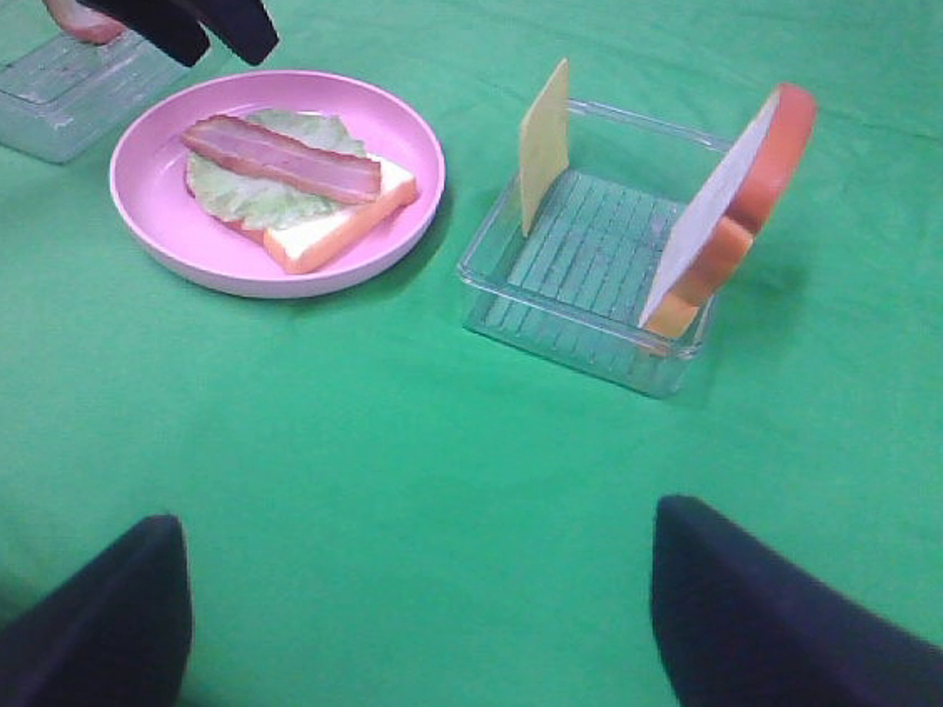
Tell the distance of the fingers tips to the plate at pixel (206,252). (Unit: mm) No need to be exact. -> 406
